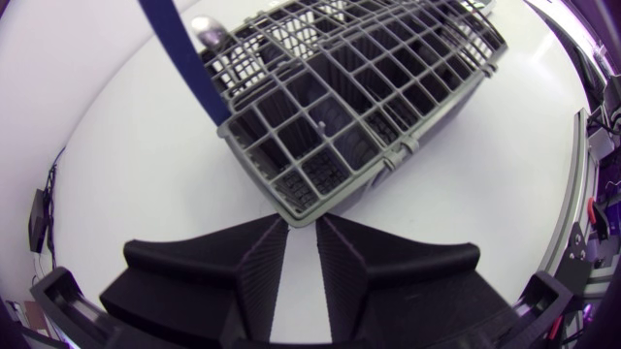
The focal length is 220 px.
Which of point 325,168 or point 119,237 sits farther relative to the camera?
point 119,237

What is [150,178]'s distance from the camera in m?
0.26

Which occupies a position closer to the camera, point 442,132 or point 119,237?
point 442,132

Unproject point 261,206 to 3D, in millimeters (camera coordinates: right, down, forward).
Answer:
(-40, 48, 217)

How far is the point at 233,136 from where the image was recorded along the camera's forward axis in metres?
0.12

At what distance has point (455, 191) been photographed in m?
0.19

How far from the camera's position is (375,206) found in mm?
197

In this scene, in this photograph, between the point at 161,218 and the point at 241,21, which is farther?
the point at 241,21

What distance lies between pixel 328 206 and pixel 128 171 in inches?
13.20

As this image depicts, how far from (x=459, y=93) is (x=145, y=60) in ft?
1.86

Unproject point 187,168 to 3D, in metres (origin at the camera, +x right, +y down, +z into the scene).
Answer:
(-0.142, 0.012, 0.249)

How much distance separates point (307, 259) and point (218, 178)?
5.10 inches

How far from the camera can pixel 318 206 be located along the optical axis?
9.6 cm

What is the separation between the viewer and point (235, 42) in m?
0.14

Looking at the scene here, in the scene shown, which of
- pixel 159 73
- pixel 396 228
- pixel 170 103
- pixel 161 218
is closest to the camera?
pixel 396 228

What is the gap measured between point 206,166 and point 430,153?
0.25 metres

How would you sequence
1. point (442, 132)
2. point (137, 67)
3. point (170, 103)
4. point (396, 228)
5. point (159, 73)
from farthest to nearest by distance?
point (137, 67), point (159, 73), point (170, 103), point (442, 132), point (396, 228)

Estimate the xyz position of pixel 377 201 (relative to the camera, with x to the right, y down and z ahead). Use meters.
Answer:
(0.073, 0.041, 0.199)

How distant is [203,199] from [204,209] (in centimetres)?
1.3

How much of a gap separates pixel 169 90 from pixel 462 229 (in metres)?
0.45

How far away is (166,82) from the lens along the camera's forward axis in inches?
12.63

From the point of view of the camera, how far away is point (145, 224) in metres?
0.23

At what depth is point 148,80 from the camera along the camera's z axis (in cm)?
33.9
